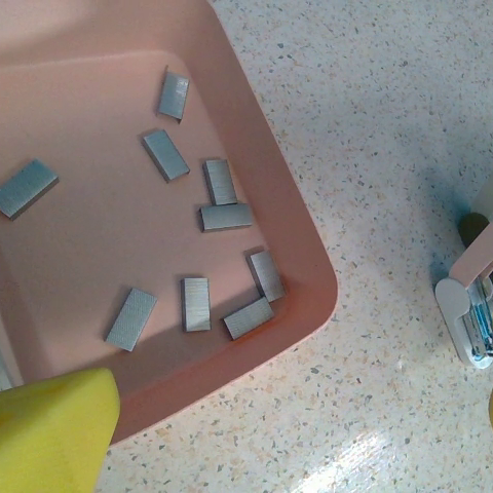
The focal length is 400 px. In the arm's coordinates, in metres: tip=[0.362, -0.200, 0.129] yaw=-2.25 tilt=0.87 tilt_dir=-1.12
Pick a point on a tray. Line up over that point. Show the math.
Tray: pixel (65, 79)
Spot straight below the gripper: (216, 381)
Gap right in the picture ~ -0.077 m
Gap up in the picture ~ 0.141 m
Picture right, in the arm's axes = (cos(yaw), sin(yaw)) = (cos(-2.25), sin(-2.25)) = (-0.628, -0.778)
Picture up, in the arm's axes = (-sin(yaw), cos(yaw)) = (0.778, -0.628)
Move = gap right * picture right + gap up * picture up = -0.077 * (-0.628, -0.778) + 0.141 * (0.778, -0.628) = (0.158, -0.029) m
Target = tip + move = (0.362, -0.200) + (0.158, -0.029) = (0.520, -0.229) m
Length of the move = sqrt(0.158**2 + (-0.029)**2) = 0.161 m
Lined up already (within 0.02 m)? 0.161 >= 0.02, so no
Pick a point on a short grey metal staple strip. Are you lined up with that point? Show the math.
Short grey metal staple strip: pixel (26, 187)
Spot straight below the gripper: (216, 381)
Gap right in the picture ~ -0.083 m
Gap up in the picture ~ 0.079 m
Picture right, in the arm's axes = (cos(yaw), sin(yaw)) = (cos(-2.25), sin(-2.25)) = (-0.628, -0.778)
Picture up, in the arm's axes = (-sin(yaw), cos(yaw)) = (0.778, -0.628)
Move = gap right * picture right + gap up * picture up = -0.083 * (-0.628, -0.778) + 0.079 * (0.778, -0.628) = (0.114, 0.015) m
Target = tip + move = (0.362, -0.200) + (0.114, 0.015) = (0.476, -0.185) m
Length of the move = sqrt(0.114**2 + 0.015**2) = 0.115 m
Lined up (within 0.02 m)? 0.115 >= 0.02, so no
